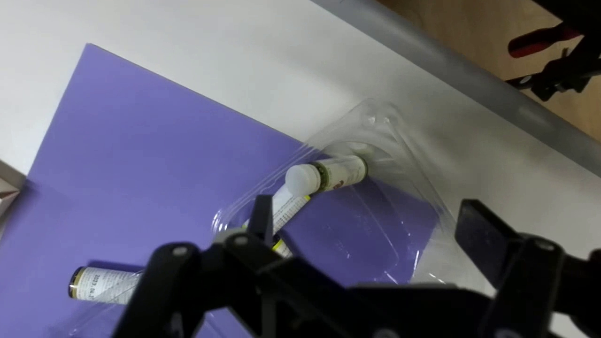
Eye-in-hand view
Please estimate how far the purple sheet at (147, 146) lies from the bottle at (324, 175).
About 148 millimeters.
